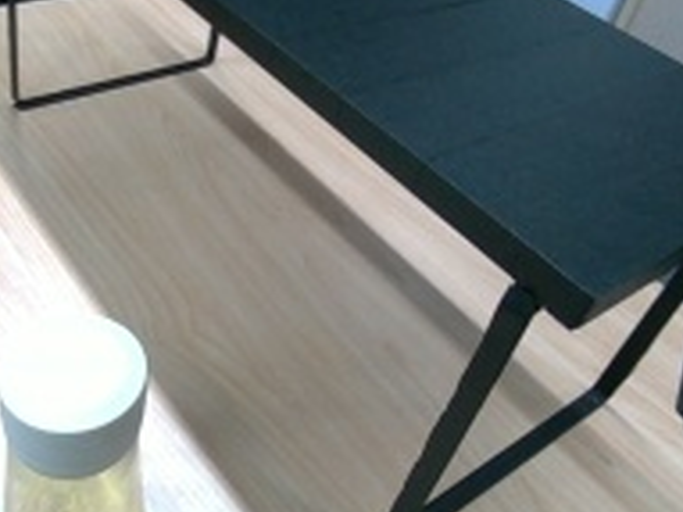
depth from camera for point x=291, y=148 About 71.1 cm from the camera.
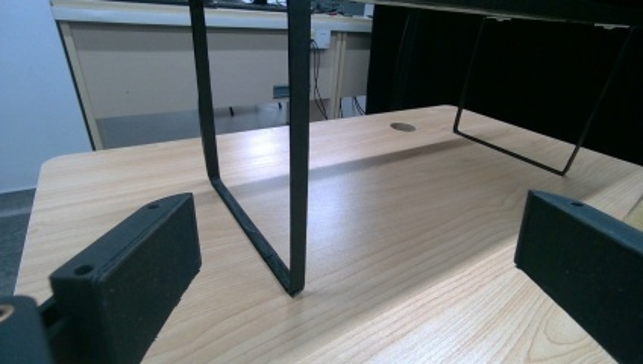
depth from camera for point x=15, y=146 About 119.2 cm from the camera.
